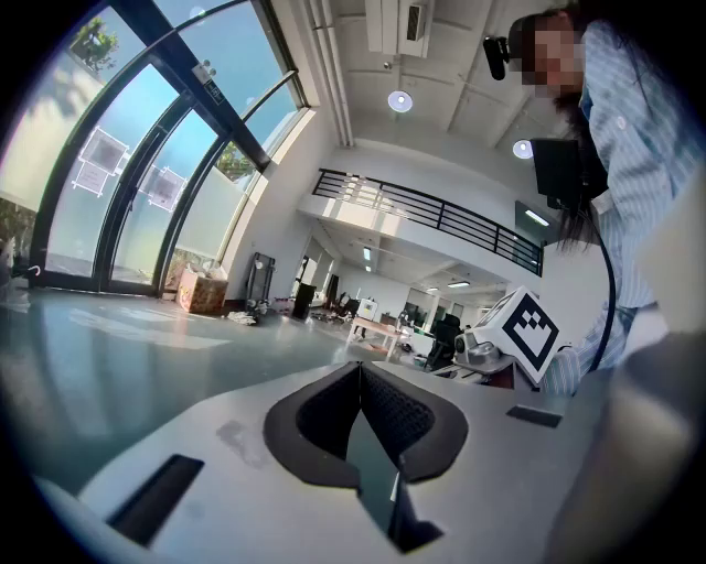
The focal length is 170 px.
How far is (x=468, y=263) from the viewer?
313.4 centimetres

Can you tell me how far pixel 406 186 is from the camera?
141.07 inches

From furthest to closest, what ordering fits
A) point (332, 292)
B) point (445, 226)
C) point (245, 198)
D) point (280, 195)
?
point (332, 292), point (445, 226), point (280, 195), point (245, 198)

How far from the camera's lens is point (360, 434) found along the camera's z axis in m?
0.967

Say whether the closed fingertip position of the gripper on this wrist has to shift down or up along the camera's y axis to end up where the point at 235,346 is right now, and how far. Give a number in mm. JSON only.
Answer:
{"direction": "down", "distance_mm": 659}

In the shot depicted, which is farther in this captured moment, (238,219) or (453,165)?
(453,165)

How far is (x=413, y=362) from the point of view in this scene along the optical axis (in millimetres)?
3624

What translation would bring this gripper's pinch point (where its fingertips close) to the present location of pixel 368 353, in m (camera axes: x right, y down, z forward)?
(0.220, 1.333, 2.927)

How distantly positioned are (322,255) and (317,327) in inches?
130.83

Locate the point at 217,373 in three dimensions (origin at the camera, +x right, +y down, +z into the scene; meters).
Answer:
(-1.096, 0.739, 0.989)

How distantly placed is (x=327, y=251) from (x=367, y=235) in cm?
221.3

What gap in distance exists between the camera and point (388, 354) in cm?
322.8

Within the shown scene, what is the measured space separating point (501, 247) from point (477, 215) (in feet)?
3.147

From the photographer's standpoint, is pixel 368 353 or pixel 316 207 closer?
pixel 368 353

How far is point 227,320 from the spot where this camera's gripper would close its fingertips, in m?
2.749

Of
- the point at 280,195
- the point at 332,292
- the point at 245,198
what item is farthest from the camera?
the point at 332,292

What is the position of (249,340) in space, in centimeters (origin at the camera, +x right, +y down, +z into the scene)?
(-131.1, 74.1, 177.9)

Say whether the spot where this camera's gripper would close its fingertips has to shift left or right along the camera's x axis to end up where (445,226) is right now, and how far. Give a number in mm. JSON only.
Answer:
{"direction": "right", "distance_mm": 1967}

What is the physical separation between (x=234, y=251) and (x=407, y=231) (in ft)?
10.663

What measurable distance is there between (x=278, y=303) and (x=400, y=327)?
4.427m

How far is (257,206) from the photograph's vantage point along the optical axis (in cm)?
249.2

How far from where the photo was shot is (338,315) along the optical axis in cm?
602.5

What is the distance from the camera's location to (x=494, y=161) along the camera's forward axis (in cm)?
305.6

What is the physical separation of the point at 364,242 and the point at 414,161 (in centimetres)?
269.4

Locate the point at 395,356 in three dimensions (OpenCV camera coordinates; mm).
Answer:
(886, 1754, 3618)

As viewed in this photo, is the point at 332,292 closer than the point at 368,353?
No

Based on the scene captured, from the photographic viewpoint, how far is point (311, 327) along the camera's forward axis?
136.43 inches
